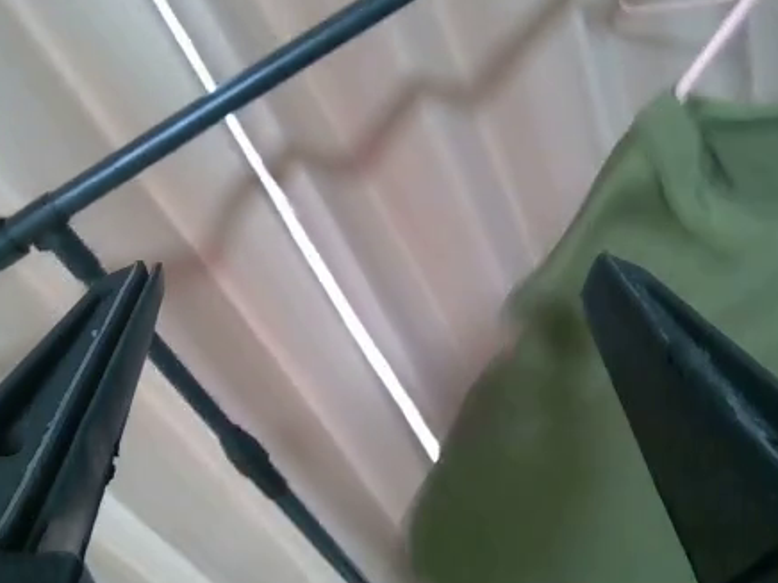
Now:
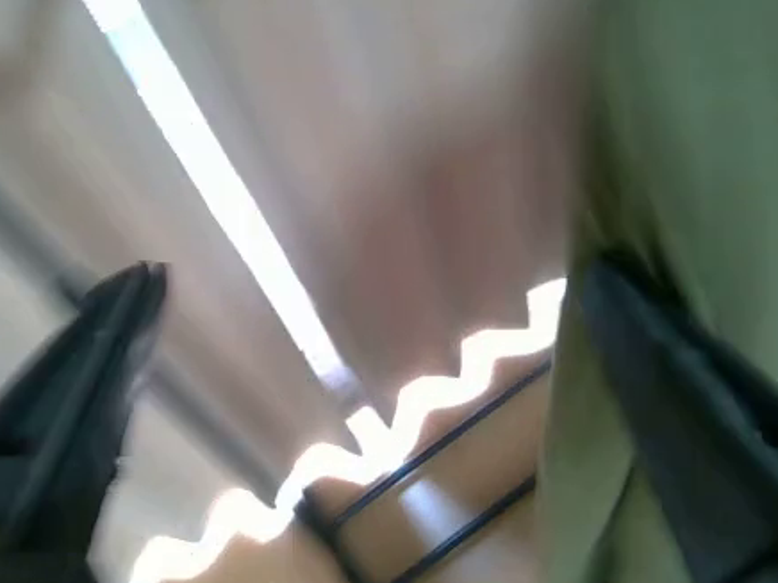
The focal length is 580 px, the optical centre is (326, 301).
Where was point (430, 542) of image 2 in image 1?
out of view
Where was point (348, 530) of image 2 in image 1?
out of view
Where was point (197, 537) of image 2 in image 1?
out of view
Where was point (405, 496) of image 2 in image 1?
out of view
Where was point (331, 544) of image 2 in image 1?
out of view
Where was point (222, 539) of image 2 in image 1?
out of view
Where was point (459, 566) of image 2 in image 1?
out of view
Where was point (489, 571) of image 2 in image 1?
out of view
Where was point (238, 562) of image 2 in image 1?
out of view
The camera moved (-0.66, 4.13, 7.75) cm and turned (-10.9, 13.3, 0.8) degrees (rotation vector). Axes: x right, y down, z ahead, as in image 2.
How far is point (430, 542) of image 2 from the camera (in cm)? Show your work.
Same point in image 1: out of view, so can't triangulate
Depth ≈ 106.1 cm
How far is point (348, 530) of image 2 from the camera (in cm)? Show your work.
Same point in image 1: out of view, so can't triangulate
Depth ≈ 111.6 cm
